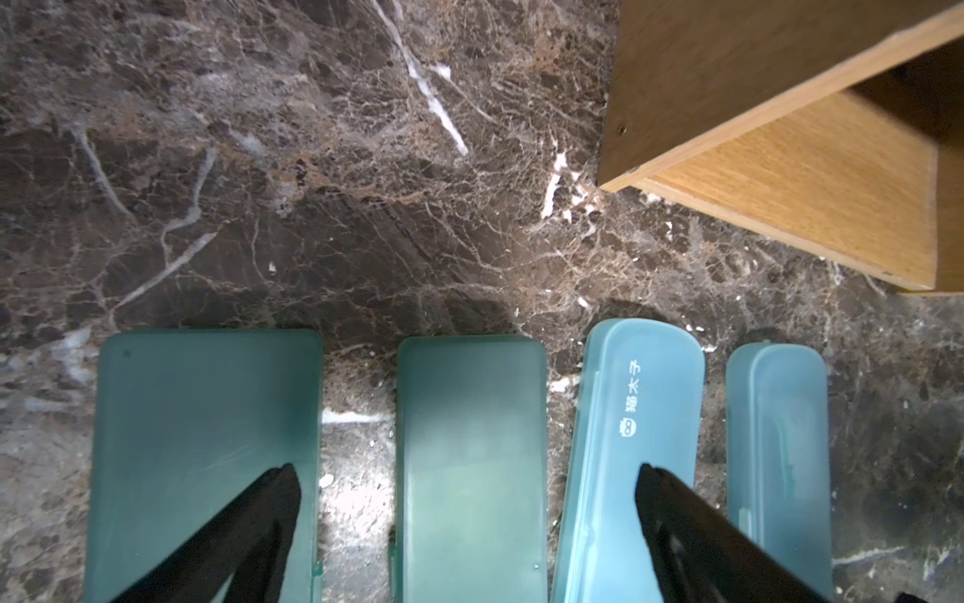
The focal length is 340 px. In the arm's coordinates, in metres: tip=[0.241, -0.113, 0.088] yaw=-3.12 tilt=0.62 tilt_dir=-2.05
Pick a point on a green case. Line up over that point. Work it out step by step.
Green case: pixel (470, 520)
Going straight down, the gripper lands at: (436, 429)
Error right in the picture ≈ 0.014 m
Error up in the picture ≈ -0.037 m
Picture right, in the arm's axes = (cos(yaw), sin(yaw)) = (cos(-3.12), sin(-3.12)) = (-1.000, -0.022)
Picture up, in the arm's axes = (-sin(yaw), cos(yaw)) = (0.022, -1.000)
Move = error right × picture right + error up × picture up = 0.014 × (-1.000, -0.022) + (-0.037) × (0.022, -1.000) = (-0.015, 0.037) m
Goal = tip + move = (0.241, -0.113) + (-0.015, 0.037) = (0.226, -0.076) m
Distance to move = √((-0.015)² + 0.037²) = 0.040 m
Lined up before the move (within 0.02 m)? 0.040 ≥ 0.02, so no
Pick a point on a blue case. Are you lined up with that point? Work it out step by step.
Blue case: pixel (778, 444)
Going straight down, the gripper lands at: (436, 429)
Error right in the picture ≈ 0.214 m
Error up in the picture ≈ -0.031 m
Picture right, in the arm's axes = (cos(yaw), sin(yaw)) = (cos(-3.12), sin(-3.12)) = (-1.000, -0.022)
Picture up, in the arm's axes = (-sin(yaw), cos(yaw)) = (0.022, -1.000)
Move = error right × picture right + error up × picture up = 0.214 × (-1.000, -0.022) + (-0.031) × (0.022, -1.000) = (-0.215, 0.026) m
Goal = tip + move = (0.241, -0.113) + (-0.215, 0.026) = (0.026, -0.087) m
Distance to move = √((-0.215)² + 0.026²) = 0.217 m
Lined up (within 0.02 m)? 0.217 ≥ 0.02, so no
